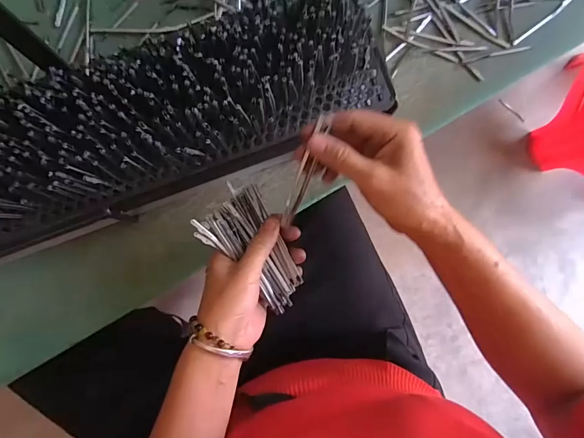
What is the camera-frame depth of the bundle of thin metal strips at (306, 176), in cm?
31.4
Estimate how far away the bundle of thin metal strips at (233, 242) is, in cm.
34.1
